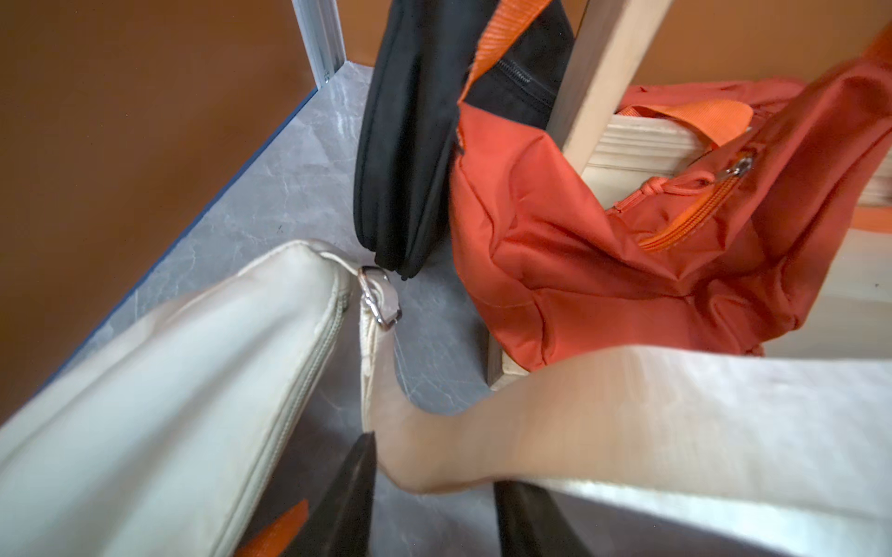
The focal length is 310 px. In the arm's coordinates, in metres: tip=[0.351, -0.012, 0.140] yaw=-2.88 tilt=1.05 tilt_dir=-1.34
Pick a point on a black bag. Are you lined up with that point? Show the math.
Black bag: pixel (410, 144)
Where the gripper would land if it went straight down: (426, 472)
Offset right in the picture ≈ -0.011 m
Offset up in the picture ≈ 0.098 m
Picture right, in the arm's axes = (cos(yaw), sin(yaw)) = (cos(-2.88), sin(-2.88)) = (-0.966, -0.259)
Picture up, in the arm's axes = (-sin(yaw), cos(yaw)) = (0.259, -0.966)
Move = offset right * picture right + offset up * picture up = -0.011 * (-0.966, -0.259) + 0.098 * (0.259, -0.966) = (0.036, -0.092) m
New position = tip + move = (0.351, -0.012) + (0.036, -0.092) = (0.387, -0.104) m
Distance to move = sqrt(0.036^2 + (-0.092)^2) = 0.099 m
Lined up (within 0.02 m)? 0.099 >= 0.02, so no
